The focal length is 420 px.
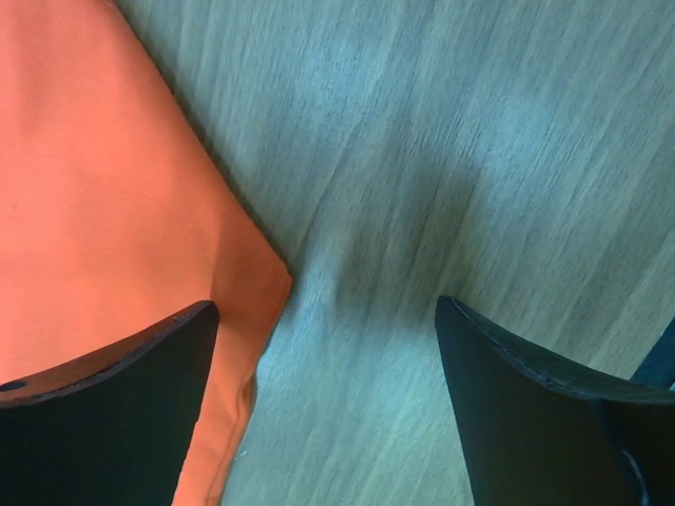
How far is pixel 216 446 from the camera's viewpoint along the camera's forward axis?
0.589 ft

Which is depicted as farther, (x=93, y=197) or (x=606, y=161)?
(x=93, y=197)

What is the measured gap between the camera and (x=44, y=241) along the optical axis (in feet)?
0.530

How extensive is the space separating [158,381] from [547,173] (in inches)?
5.04

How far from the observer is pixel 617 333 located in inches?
5.64

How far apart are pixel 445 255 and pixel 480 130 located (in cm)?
4.2

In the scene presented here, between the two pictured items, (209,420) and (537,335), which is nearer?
(537,335)

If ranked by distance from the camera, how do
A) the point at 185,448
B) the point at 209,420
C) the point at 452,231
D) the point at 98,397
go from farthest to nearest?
the point at 209,420 → the point at 452,231 → the point at 185,448 → the point at 98,397

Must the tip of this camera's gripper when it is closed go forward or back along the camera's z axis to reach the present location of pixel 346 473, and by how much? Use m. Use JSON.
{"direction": "forward", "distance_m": 0.027}

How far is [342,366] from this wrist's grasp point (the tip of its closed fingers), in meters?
0.027

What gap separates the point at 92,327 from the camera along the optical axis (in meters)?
0.170

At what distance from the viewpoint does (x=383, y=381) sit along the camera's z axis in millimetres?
161

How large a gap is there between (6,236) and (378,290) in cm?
14.7

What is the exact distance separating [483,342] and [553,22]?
0.094m

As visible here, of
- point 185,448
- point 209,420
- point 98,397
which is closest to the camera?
point 98,397

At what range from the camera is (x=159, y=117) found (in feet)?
0.464

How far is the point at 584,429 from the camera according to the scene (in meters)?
0.060

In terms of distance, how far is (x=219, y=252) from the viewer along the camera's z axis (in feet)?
0.500

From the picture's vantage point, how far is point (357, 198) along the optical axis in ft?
0.465

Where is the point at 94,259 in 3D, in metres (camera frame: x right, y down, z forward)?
(-0.095, 0.001, 0.161)

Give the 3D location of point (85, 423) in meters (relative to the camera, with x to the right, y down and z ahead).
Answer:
(-0.046, 0.030, 0.074)

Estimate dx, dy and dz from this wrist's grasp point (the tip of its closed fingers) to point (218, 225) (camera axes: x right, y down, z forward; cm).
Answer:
(-3.8, -3.0, 0.0)

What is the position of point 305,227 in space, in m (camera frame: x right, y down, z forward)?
(-0.012, -0.010, 0.147)

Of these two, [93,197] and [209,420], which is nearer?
[93,197]

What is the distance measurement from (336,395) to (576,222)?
10.7 centimetres

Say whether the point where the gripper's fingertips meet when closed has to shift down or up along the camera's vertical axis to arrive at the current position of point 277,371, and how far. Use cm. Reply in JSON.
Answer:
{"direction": "down", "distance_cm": 2.7}

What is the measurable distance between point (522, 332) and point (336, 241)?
7.4cm
